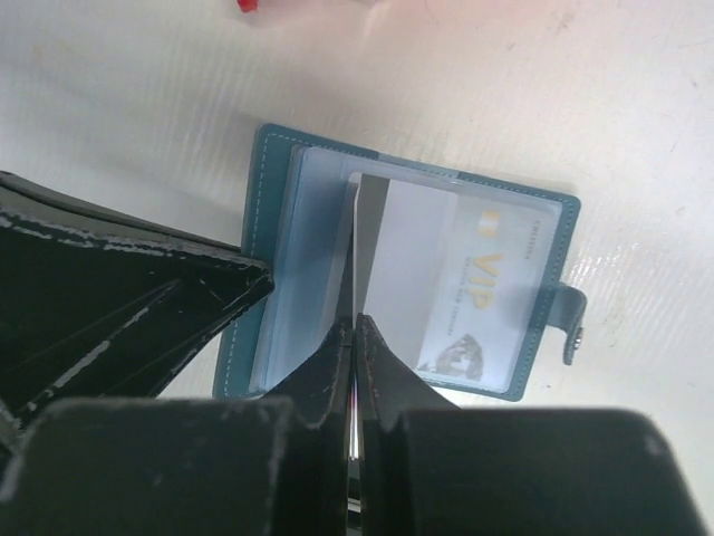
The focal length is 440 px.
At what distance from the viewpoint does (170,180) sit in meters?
0.19

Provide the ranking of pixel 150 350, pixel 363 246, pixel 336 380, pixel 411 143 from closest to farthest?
1. pixel 336 380
2. pixel 150 350
3. pixel 363 246
4. pixel 411 143

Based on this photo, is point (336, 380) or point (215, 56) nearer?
point (336, 380)

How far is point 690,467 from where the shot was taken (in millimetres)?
244

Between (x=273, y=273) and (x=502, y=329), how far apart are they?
0.384 feet

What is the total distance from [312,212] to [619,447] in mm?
139

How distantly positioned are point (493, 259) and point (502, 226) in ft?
0.05

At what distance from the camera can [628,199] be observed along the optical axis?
21.3 centimetres

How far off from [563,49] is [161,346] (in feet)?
0.66

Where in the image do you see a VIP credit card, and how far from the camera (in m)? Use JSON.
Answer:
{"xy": [480, 278], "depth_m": 0.207}

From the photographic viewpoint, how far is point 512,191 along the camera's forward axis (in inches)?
8.10

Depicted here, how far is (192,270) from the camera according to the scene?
12.7 cm

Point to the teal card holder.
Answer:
(259, 190)

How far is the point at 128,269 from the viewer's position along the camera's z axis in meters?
0.11

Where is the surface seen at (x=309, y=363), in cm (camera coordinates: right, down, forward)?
(-1.3, 2.2, 10.2)

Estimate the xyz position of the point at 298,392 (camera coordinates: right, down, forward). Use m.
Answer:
(-0.013, 0.024, 0.084)

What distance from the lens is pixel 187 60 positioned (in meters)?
0.18

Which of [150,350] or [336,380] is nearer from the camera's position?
[336,380]

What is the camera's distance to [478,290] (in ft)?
0.68
